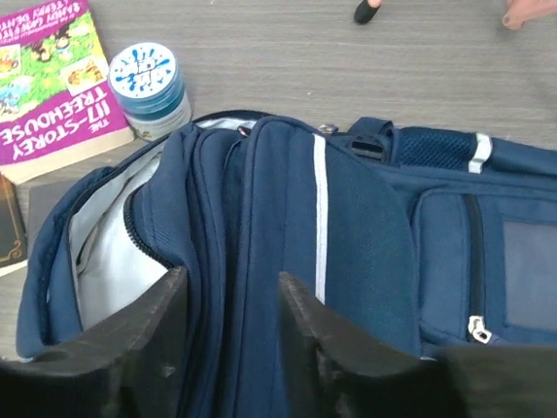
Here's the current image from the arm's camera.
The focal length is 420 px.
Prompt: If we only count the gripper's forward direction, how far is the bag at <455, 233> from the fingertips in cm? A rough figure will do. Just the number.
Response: 12

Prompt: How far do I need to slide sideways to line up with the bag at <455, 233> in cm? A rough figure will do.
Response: 16 to the right

